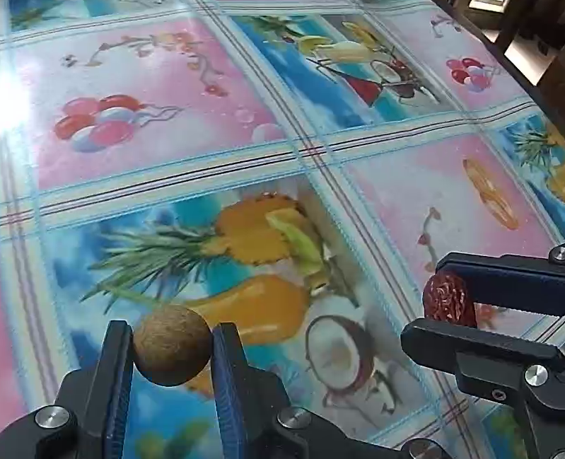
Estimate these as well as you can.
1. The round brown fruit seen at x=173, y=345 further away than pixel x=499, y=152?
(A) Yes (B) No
B
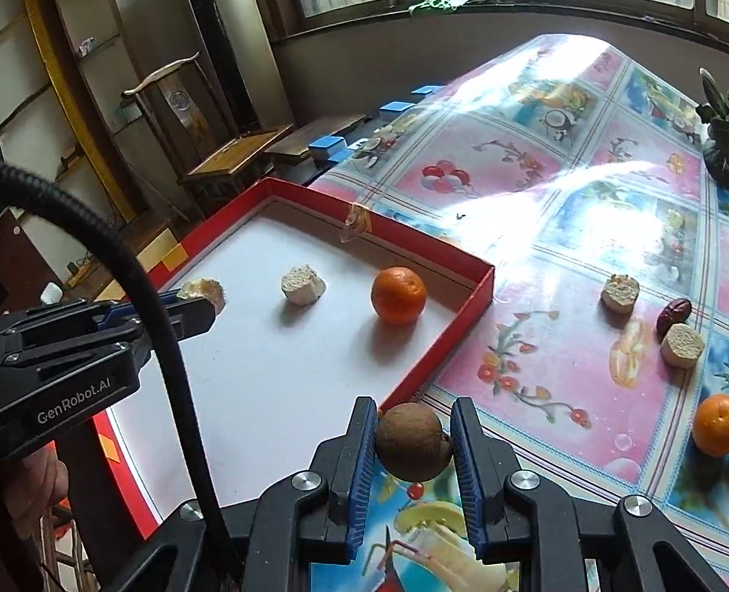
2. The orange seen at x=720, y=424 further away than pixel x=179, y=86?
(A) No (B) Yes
A
